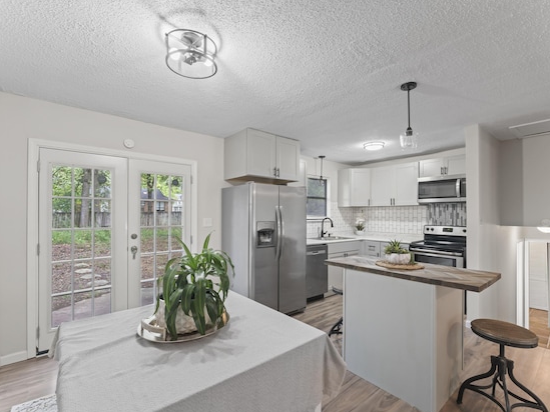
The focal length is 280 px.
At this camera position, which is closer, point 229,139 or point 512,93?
point 512,93

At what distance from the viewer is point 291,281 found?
3.77 m

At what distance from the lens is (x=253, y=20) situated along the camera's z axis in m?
1.56

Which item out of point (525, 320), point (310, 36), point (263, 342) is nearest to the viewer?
point (263, 342)

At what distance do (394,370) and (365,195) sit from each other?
11.8 feet

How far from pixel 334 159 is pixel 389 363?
382 cm

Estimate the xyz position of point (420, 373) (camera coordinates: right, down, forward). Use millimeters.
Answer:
(1004, 1156, 1901)

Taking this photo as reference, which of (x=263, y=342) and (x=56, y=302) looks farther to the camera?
(x=56, y=302)

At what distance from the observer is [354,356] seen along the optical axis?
7.67 ft

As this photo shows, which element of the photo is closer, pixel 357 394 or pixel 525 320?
pixel 357 394

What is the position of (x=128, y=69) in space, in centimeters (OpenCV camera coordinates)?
(-106, -100, 213)

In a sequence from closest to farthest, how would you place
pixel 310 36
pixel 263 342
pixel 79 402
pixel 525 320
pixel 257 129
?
pixel 79 402 < pixel 263 342 < pixel 310 36 < pixel 257 129 < pixel 525 320

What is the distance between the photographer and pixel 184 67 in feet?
5.83

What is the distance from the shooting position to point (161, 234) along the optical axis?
3.43 metres

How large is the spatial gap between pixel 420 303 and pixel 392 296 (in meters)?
0.21

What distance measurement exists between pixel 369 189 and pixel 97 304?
4.44 metres

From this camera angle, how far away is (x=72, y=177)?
291cm

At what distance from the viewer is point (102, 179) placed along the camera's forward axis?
3.06m

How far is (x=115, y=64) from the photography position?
6.76 ft

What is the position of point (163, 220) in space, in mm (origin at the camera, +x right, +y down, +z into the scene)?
(-1316, 173, 3439)

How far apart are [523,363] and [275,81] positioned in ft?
10.9

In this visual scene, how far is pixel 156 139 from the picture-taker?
3.41m

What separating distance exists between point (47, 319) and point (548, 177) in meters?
5.84
